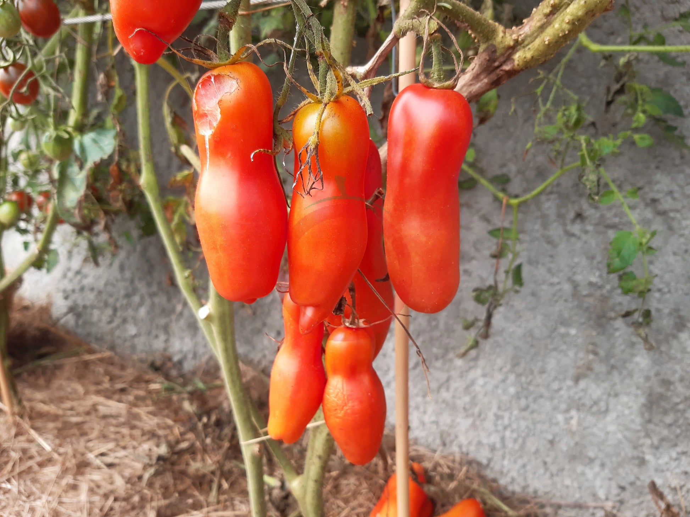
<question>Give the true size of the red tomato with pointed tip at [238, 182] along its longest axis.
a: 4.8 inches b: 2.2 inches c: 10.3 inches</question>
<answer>a</answer>
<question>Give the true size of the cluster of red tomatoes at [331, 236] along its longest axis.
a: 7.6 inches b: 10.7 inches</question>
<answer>a</answer>
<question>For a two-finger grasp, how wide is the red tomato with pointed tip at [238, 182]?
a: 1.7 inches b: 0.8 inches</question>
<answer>a</answer>
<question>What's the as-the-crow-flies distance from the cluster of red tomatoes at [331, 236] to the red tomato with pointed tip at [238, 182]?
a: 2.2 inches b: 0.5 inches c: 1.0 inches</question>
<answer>a</answer>
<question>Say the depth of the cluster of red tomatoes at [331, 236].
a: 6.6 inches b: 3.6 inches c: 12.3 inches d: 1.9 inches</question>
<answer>c</answer>
